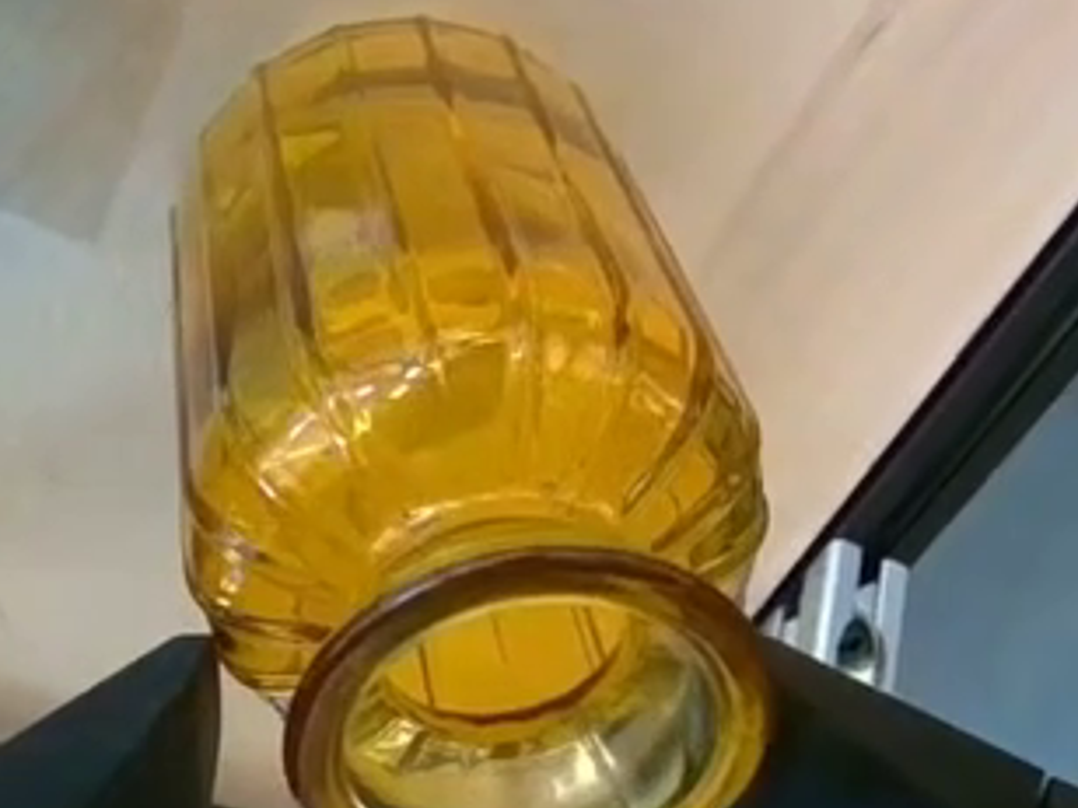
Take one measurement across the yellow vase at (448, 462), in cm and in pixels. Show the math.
Physical span ≈ 5.3 cm
Endpoints: (186, 474), (756, 448)
Span in pixels = √((756 - 186)² + (474 - 448)²) = 571 px
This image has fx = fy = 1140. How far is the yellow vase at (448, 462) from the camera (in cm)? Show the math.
Depth = focal length · physical span / span in pixels = 1140 · 5.3 / 571 = 10.6 cm
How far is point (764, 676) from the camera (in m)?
0.092
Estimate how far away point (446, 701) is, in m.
0.104
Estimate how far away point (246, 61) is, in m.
0.162
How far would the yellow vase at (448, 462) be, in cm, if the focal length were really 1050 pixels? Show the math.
Depth = focal length · physical span / span in pixels = 1050 · 5.3 / 571 = 9.7 cm
